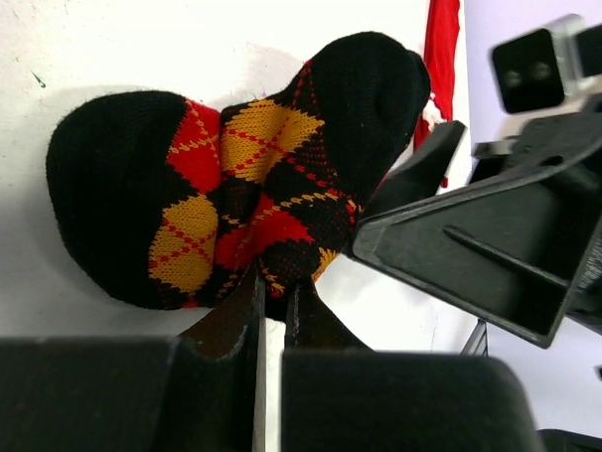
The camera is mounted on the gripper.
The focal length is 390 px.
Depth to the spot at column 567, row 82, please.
Approximately 19.8 centimetres
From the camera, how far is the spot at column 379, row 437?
Approximately 3.0 centimetres
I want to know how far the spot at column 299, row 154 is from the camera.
Approximately 12.5 centimetres
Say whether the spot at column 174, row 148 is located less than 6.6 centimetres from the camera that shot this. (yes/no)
No
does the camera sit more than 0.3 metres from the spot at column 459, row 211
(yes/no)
No
